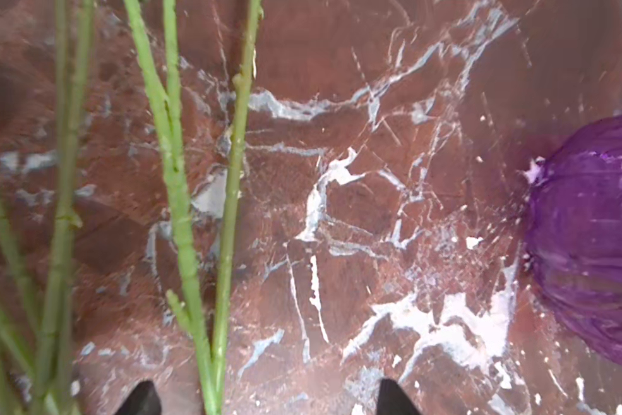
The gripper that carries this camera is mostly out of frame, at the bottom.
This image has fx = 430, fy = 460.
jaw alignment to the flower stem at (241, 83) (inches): left by 0.3, up by 1.6
